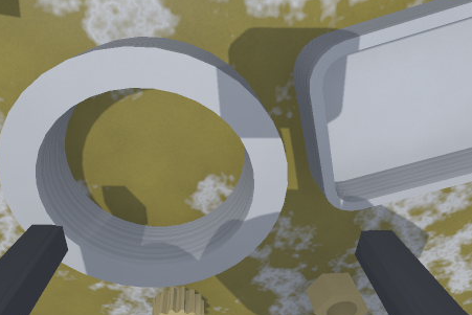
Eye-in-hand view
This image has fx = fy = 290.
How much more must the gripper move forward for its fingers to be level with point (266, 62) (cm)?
4.0 centimetres
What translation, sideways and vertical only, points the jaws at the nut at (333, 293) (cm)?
right by 6.2 centimetres, down by 6.7 centimetres
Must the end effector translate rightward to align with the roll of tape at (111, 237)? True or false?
false
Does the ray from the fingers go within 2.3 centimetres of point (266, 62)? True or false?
false
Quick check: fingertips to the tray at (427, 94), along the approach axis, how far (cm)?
4.1 centimetres
